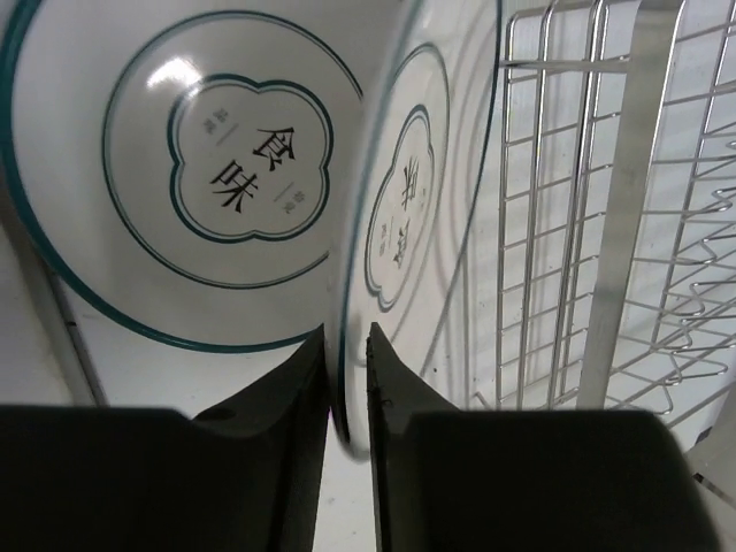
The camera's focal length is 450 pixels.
Q: Which way should I jog the tool to line it up with the plate seen at (179,135), left or right? Reply in plain English.
A: Left!
Q: If the gripper moves 13 centimetres in the direction it points, is it still short of the plate seen at (179,135), or not?
A: No.
Q: Is the dish rack seen at (656,230) at a distance of less than 50 centimetres from the tips of the gripper fingers?
A: Yes.
